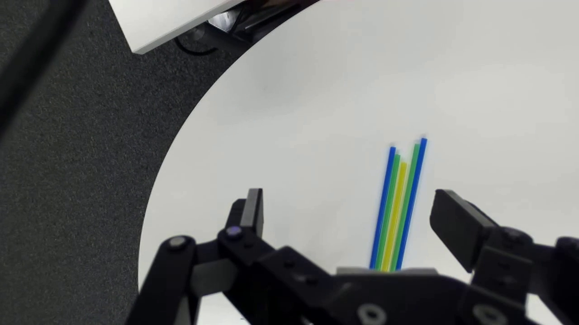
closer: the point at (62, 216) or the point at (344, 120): the point at (344, 120)
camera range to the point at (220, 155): 53.3 cm
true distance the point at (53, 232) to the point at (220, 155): 159.5 cm
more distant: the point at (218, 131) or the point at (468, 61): the point at (218, 131)
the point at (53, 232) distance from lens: 162.3 cm
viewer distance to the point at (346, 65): 46.4 cm
